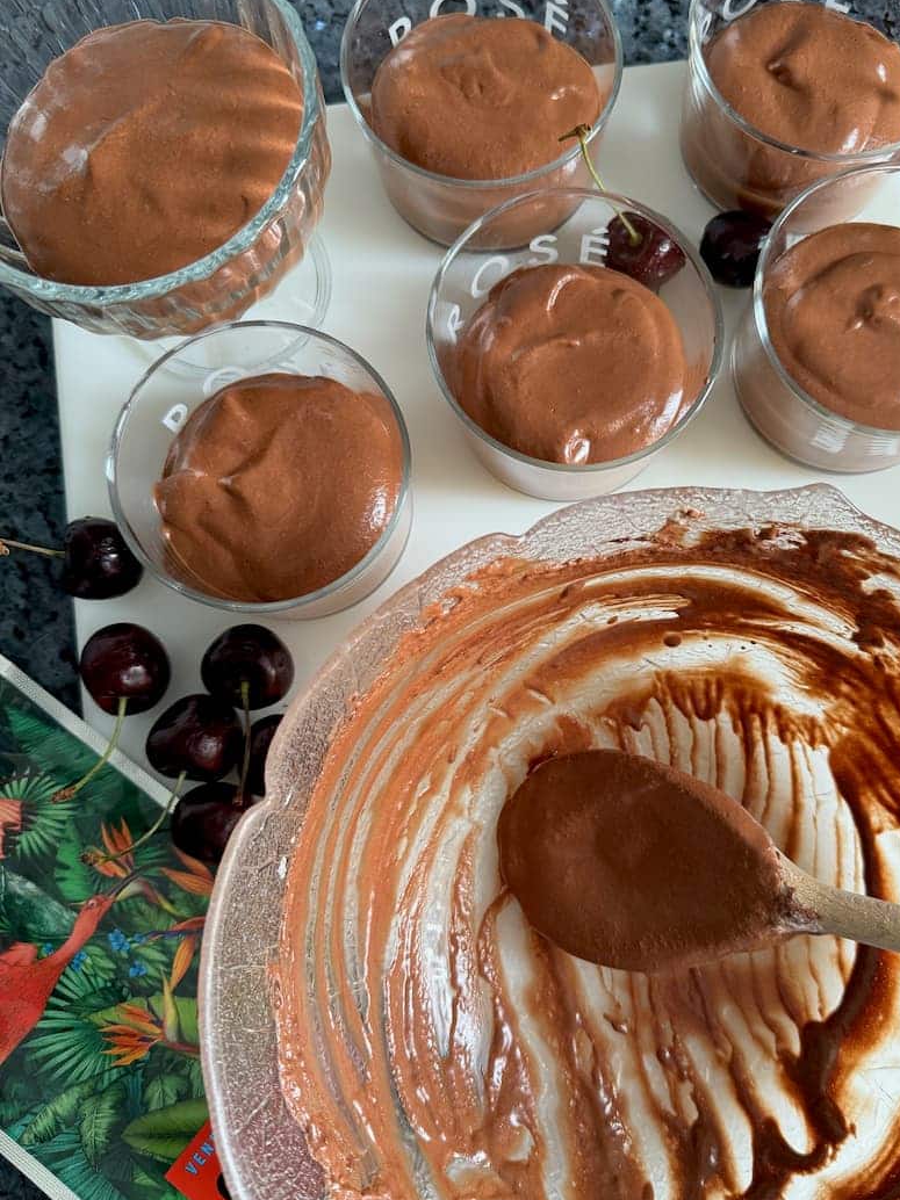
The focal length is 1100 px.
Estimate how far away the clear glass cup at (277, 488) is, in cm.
30.1
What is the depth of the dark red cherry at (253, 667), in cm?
29.3
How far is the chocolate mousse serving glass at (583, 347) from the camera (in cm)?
30.3
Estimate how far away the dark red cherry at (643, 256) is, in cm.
30.2
